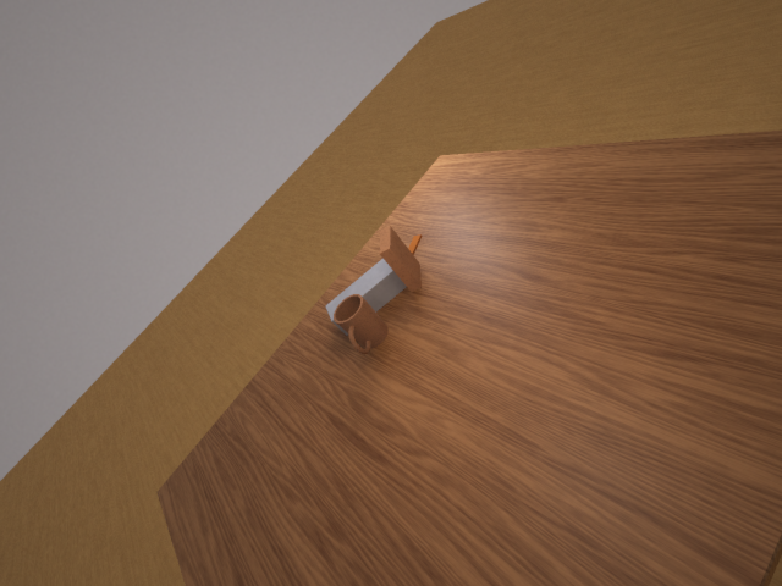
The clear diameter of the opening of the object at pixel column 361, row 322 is 62 mm.
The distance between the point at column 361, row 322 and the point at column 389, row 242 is 171 mm.
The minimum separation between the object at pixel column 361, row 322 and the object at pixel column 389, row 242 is 85 mm.
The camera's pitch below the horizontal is 34 deg.
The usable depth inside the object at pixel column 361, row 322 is 92 mm.
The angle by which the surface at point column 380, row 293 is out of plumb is 0 deg.
